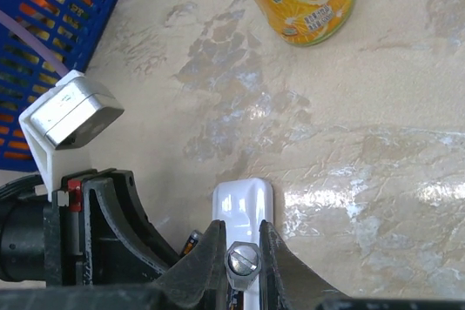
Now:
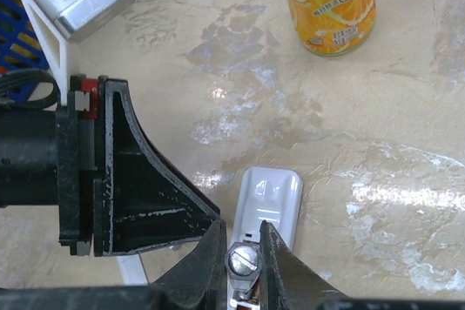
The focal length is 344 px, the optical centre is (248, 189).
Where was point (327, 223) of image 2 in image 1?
[327, 230]
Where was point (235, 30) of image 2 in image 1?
[218, 41]
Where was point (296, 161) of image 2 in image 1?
[288, 165]
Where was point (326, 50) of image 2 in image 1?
[305, 39]
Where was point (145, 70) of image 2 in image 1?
[143, 98]
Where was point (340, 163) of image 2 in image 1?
[335, 160]
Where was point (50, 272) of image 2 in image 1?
hidden
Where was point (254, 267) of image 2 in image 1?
moved
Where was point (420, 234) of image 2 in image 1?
[437, 232]
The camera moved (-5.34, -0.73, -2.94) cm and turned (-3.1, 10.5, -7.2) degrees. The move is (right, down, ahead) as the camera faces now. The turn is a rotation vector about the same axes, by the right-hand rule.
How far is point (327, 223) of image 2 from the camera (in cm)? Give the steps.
Match in image 1: (327, 230)
Lens distortion: small
With the camera's turn undone = (327, 230) rotated by (3.1, -10.5, 7.2) degrees = (258, 216)
Disparity in x = 258 - 327 = -69 px
Pixels from centre = 258 - 248 = 10 px
Depth = (focal length * move right - pixels from centre * move ahead) / disparity = (344 * (-5.34) - 10 * (-2.94)) / (-69) = (-1836.96 - (-29.4)) / (-69) = -1807.56 / (-69) = 26.2 cm
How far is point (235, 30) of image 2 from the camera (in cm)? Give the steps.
Match in image 1: (218, 41)
Lens distortion: small
With the camera's turn undone = (218, 41) rotated by (3.1, -10.5, 7.2) degrees = (173, 7)
Disparity in x = 173 - 235 = -62 px
Pixels from centre = 173 - 248 = -75 px
Depth = (focal length * move right - pixels from centre * move ahead) / disparity = (344 * (-5.34) - (-75) * (-2.94)) / (-62) = (-1836.96 - 220.5) / (-62) = -2057.46 / (-62) = 33.2 cm
